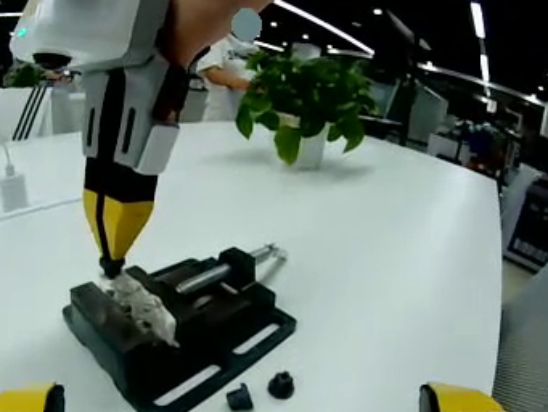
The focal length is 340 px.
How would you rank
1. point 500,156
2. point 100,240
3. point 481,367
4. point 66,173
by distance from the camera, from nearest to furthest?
point 100,240 < point 481,367 < point 66,173 < point 500,156

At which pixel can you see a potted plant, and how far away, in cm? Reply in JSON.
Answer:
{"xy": [307, 111], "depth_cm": 75.6}

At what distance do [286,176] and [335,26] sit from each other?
566.1 centimetres

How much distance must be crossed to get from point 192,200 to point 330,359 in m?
0.359

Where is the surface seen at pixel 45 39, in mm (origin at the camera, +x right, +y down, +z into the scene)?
(-100, -81, 116)

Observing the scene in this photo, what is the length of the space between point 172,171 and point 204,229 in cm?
28.1

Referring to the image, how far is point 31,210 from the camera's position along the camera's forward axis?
40.8cm

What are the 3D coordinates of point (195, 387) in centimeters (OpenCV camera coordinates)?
(-5.1, 11.9, 19.8)

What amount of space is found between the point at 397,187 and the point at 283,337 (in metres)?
0.699

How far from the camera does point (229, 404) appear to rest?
0.614ft

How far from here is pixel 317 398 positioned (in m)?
0.209

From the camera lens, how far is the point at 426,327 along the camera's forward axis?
306mm

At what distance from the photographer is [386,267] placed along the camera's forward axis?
418 mm

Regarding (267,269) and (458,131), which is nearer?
(267,269)

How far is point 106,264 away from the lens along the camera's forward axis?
206 mm

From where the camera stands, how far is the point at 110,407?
168 mm

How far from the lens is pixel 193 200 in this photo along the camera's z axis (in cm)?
53.4

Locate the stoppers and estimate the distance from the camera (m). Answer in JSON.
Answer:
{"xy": [238, 395], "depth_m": 0.191}

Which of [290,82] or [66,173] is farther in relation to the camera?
[290,82]
